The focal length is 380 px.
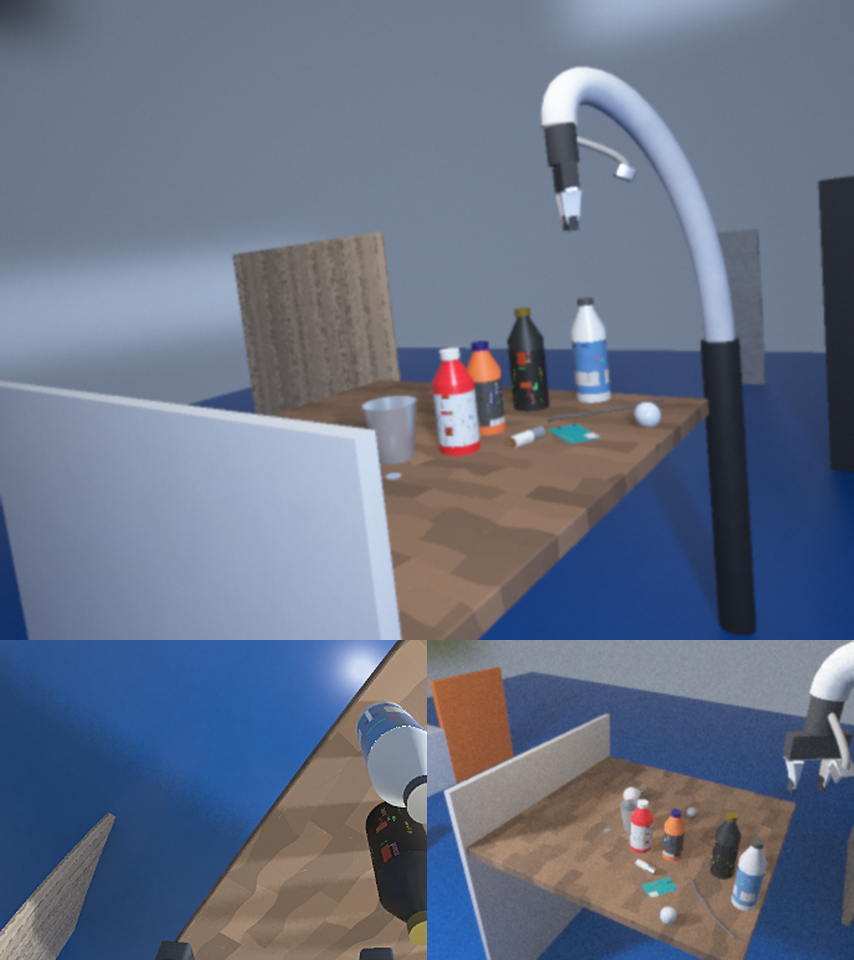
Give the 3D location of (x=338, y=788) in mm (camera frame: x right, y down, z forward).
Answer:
(145, -14, 426)

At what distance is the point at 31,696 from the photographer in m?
1.34

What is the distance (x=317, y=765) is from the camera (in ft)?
1.38

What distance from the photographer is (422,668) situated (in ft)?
1.12

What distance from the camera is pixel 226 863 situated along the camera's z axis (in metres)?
1.43

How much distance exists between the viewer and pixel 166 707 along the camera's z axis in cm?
122.8

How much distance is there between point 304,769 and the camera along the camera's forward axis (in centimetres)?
42.8

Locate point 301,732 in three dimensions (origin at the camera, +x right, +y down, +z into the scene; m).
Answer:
(0.268, -0.213, 1.148)

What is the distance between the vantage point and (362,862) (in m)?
0.46

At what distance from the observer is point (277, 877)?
501mm

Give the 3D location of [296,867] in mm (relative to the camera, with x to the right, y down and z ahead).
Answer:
(108, 90, 487)

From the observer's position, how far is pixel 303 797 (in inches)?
17.42
